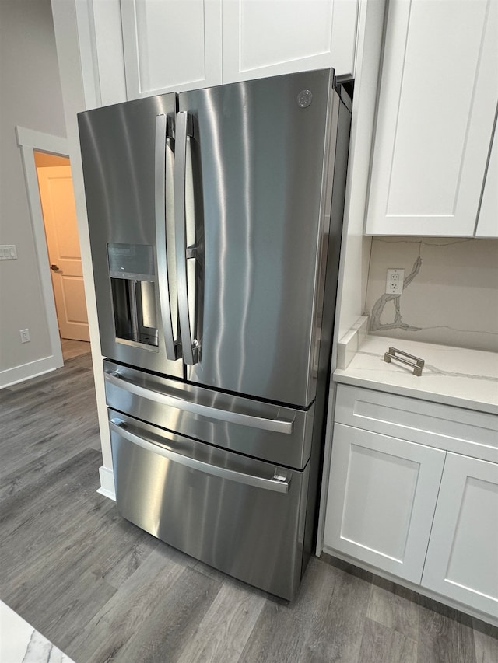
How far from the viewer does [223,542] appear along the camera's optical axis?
148 centimetres

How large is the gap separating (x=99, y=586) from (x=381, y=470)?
49.7 inches

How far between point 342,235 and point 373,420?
0.69 metres

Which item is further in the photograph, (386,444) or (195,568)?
(195,568)

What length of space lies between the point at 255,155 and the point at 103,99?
2.72 feet

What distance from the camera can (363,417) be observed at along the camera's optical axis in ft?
4.49

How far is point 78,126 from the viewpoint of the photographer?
1.34 m

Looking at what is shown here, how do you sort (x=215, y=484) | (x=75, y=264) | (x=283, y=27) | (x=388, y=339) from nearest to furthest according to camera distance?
(x=283, y=27), (x=215, y=484), (x=388, y=339), (x=75, y=264)

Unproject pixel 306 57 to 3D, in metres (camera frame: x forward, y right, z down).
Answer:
(1.16, 0.18, -0.87)

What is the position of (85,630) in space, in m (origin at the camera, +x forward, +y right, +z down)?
(1.35, -0.61, 1.12)

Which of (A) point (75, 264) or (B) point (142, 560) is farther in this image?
(A) point (75, 264)

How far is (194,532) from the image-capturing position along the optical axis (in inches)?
60.8

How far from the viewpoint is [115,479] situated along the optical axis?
1.75 m

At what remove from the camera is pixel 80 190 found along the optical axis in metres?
1.56

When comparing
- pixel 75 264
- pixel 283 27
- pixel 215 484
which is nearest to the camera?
pixel 283 27

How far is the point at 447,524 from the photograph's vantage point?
4.25ft

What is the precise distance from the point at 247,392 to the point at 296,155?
76 cm

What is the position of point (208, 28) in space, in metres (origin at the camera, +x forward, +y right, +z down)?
(1.27, -0.14, -1.07)

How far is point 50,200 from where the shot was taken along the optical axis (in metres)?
4.43

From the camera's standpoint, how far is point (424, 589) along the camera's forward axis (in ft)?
4.84

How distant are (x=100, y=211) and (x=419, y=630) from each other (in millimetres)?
1994

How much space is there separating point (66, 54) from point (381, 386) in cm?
177

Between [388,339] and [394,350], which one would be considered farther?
[388,339]
